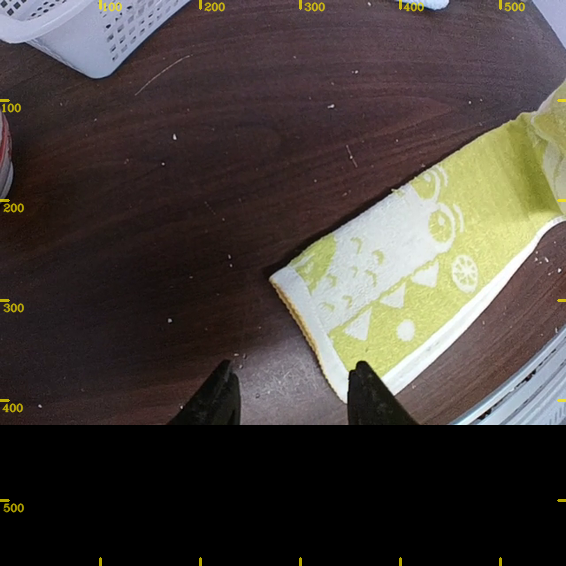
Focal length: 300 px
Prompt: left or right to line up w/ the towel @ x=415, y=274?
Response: right

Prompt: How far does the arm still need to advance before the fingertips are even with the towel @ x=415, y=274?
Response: 0.107 m

